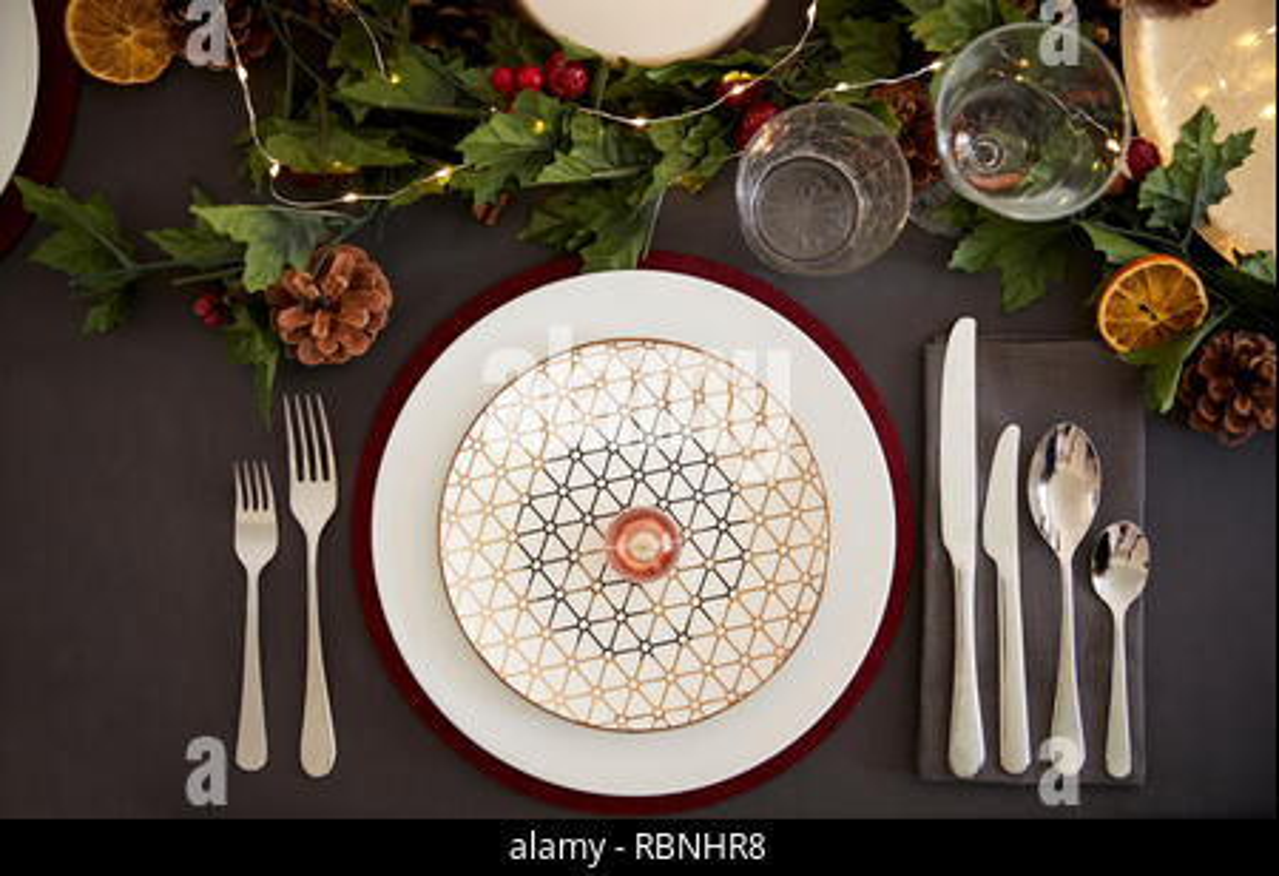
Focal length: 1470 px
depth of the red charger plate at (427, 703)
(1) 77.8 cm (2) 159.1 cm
1
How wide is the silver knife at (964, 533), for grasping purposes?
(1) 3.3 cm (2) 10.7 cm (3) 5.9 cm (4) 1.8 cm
4
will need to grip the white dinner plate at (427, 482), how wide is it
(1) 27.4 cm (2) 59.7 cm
1
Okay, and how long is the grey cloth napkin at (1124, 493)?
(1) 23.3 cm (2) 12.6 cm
1
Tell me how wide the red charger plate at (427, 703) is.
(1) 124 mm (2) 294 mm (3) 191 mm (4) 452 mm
2
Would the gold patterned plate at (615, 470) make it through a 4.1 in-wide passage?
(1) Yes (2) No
2
